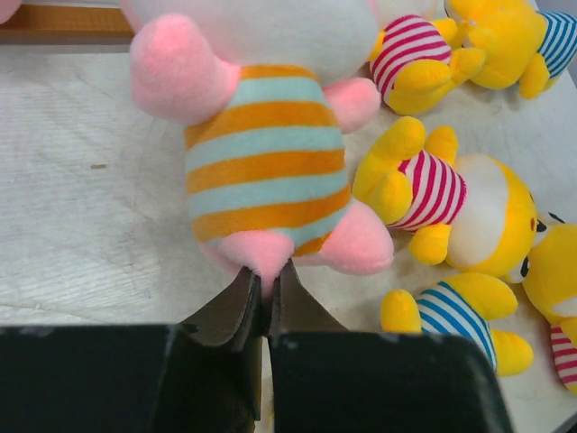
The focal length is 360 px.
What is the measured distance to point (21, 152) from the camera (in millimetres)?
243

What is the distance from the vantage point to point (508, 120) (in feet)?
1.550

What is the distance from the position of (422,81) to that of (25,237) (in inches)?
13.24

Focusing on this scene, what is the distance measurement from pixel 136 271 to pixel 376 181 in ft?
0.652

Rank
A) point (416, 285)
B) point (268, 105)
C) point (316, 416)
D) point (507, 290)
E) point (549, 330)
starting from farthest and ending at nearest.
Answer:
point (549, 330), point (416, 285), point (507, 290), point (268, 105), point (316, 416)

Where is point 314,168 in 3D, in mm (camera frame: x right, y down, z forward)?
(11, -20, 135)

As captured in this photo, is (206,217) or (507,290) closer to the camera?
(206,217)

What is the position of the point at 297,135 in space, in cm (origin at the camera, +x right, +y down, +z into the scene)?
(0.4, -3.1, 13.1)

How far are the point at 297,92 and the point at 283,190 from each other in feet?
0.124

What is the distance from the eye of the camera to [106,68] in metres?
0.282

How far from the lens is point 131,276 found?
0.815 feet

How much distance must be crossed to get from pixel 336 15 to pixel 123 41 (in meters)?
0.227

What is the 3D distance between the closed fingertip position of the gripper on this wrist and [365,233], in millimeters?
42

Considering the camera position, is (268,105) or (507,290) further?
(507,290)

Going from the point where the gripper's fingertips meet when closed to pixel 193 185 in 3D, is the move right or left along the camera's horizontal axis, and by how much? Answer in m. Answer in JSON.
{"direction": "left", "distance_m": 0.030}

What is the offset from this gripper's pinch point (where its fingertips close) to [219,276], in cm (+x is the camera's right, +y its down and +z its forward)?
(-4.6, 2.6, 12.3)

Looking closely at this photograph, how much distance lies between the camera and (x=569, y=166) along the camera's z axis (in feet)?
1.644

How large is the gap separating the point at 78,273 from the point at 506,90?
21.96 inches

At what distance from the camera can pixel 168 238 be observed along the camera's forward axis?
0.265 metres

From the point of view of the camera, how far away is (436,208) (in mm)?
288

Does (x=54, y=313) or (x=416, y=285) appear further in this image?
(x=416, y=285)

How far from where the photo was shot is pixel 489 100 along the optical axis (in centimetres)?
46.8

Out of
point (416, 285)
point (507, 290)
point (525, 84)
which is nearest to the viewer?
point (507, 290)

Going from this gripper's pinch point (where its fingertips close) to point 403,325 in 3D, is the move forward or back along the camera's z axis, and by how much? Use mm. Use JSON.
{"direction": "forward", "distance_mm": 94}

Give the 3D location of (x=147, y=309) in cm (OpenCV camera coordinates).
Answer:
(-9.7, 6.2, 24.7)

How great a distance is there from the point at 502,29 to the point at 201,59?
1.387ft

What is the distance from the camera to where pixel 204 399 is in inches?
1.91
